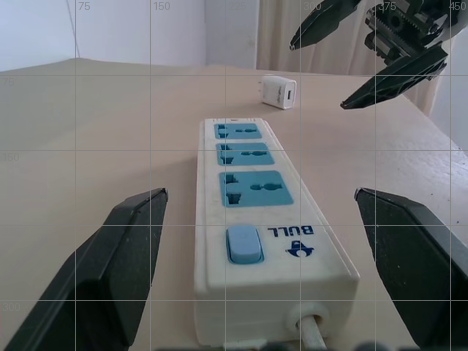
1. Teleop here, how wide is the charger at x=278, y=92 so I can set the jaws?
4.6 cm
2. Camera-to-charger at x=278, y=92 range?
38.7 cm
